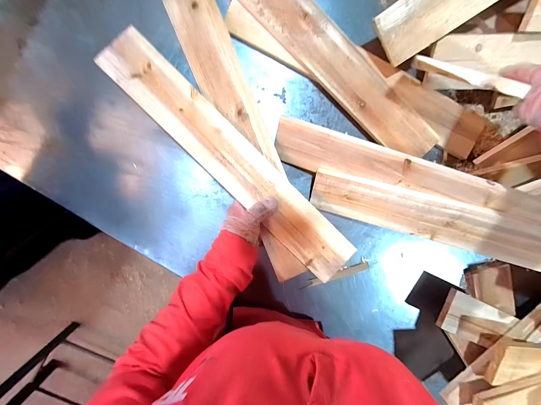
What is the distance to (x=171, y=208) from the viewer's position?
47.8cm

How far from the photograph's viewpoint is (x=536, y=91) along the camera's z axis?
0.292 m

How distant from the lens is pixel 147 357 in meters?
0.305

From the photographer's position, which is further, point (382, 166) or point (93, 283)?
point (93, 283)

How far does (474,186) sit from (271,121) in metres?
0.331

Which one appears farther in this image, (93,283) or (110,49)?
(93,283)

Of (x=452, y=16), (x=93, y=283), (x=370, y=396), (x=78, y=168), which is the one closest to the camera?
(x=370, y=396)

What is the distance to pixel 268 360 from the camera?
0.207 metres

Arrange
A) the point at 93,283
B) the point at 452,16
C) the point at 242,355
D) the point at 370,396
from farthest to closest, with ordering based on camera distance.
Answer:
the point at 93,283 → the point at 452,16 → the point at 242,355 → the point at 370,396

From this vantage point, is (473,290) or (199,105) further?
(473,290)

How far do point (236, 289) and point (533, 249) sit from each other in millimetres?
444

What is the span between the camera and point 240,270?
0.356 m

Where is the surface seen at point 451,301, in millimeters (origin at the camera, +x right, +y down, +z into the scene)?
(343, 188, 477)

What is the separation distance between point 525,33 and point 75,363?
1.884 m

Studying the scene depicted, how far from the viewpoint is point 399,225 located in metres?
0.430

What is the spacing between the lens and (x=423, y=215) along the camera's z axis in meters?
0.402

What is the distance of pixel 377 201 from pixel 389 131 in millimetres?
131

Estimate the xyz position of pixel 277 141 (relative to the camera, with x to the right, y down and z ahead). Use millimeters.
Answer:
(11, -104, 431)

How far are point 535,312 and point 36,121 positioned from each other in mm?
993

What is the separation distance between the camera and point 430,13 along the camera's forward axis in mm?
364

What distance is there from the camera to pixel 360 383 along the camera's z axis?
0.637ft

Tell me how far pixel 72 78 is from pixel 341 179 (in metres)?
0.475

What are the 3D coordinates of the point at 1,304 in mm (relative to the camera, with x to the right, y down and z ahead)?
(-1191, 455, 1112)
